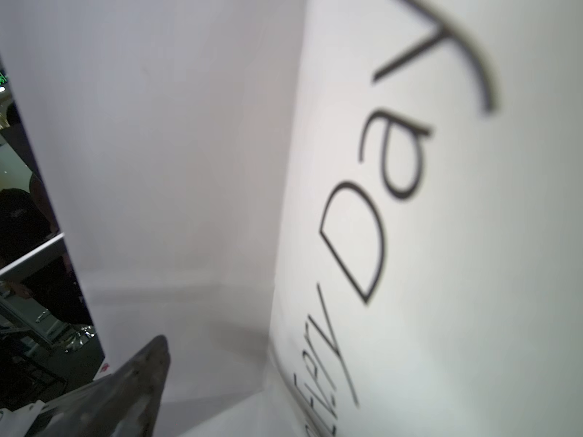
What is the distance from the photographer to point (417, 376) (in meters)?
0.077

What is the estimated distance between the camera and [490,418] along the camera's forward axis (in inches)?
2.92

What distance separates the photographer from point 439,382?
7.0 cm

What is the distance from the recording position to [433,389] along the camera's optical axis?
69 millimetres

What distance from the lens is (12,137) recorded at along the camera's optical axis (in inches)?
24.42

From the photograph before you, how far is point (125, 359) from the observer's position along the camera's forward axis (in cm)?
13.1

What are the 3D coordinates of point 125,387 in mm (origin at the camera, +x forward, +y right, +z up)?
(72, -49, -47)

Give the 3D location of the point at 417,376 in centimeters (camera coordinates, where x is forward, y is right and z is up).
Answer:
(7.7, 3.8, -4.5)

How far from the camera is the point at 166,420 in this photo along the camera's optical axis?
0.152 m

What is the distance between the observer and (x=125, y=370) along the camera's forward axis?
0.076m

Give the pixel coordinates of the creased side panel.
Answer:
(460, 226)
